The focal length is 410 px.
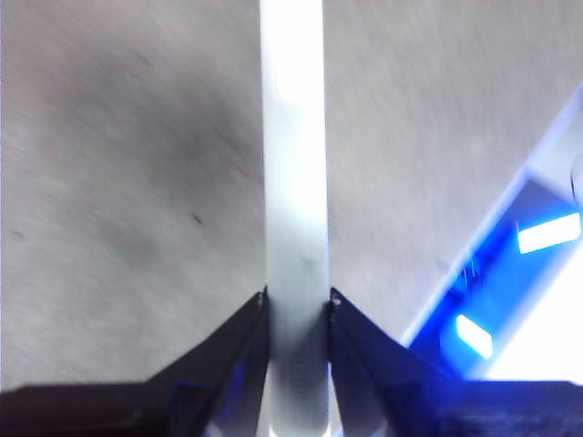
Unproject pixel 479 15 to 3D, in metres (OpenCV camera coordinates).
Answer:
(0.117, -0.132, 0.268)

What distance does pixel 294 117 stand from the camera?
11.6 cm

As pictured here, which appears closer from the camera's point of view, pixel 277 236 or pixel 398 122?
pixel 277 236

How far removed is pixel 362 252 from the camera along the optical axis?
0.258 metres

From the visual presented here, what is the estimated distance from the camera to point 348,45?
273 mm

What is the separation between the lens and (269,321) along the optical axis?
118mm

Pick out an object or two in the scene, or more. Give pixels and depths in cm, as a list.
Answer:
- cup brush (293, 182): 11.6 cm

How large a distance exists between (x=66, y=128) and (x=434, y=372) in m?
0.290

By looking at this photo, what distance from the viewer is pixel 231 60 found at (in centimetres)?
27.8

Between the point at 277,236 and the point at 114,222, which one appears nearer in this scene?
the point at 277,236

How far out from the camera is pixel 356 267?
0.844 ft

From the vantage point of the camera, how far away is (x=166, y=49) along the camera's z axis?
11.14 inches

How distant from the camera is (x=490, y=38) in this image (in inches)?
10.47

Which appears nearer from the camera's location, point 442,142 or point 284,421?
point 284,421

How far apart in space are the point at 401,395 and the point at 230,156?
8.80 inches

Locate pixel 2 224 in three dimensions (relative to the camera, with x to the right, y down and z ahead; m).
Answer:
(-0.200, 0.004, 0.281)

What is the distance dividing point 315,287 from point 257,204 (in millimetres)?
156

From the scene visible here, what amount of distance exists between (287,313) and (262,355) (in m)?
0.014
